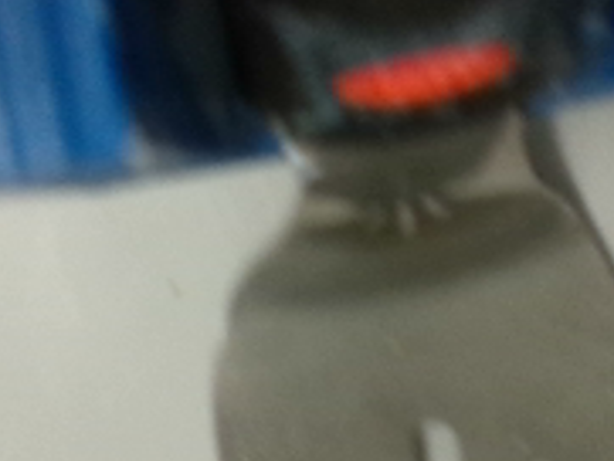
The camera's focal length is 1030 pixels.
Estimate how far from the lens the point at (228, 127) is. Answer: Looking through the camera, the point at (228, 127) is about 6.1 centimetres away.
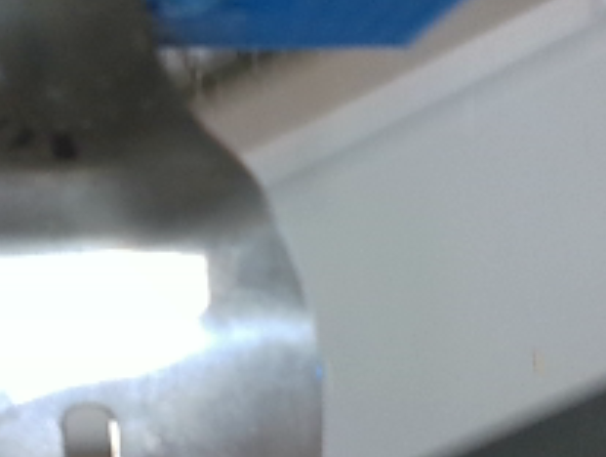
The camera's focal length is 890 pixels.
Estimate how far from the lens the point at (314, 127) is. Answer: Looking through the camera, the point at (314, 127) is about 20.5 centimetres away.
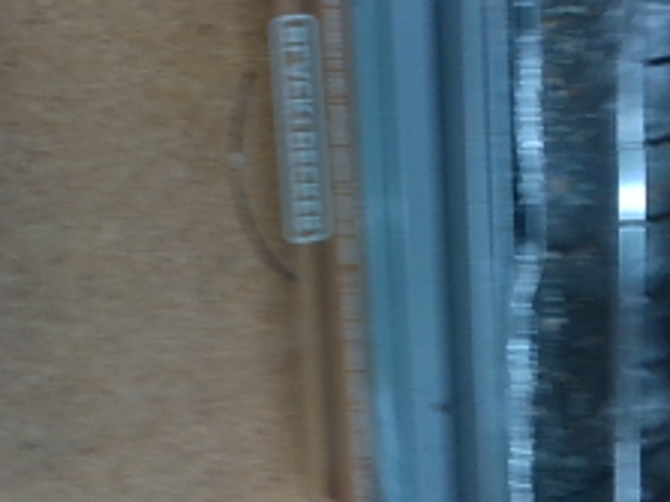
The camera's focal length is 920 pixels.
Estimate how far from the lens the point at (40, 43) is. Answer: Looking through the camera, the point at (40, 43) is about 25.8 centimetres away.
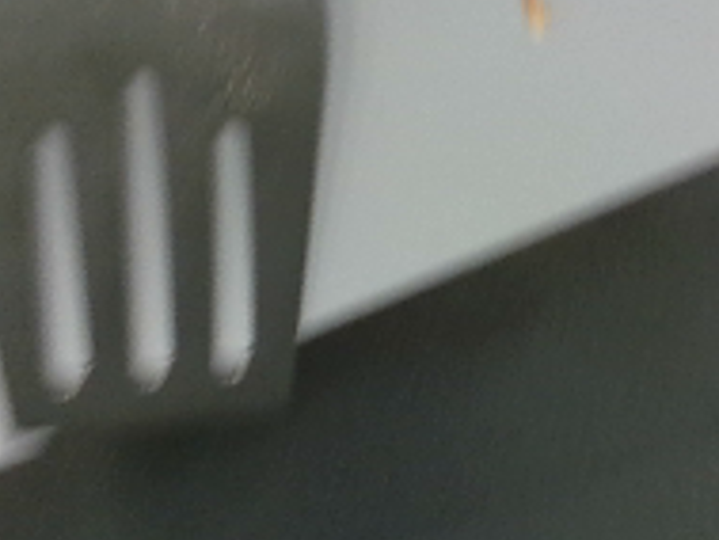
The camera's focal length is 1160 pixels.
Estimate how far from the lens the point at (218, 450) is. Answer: Looking through the camera, the point at (218, 450) is about 36.6 centimetres away.
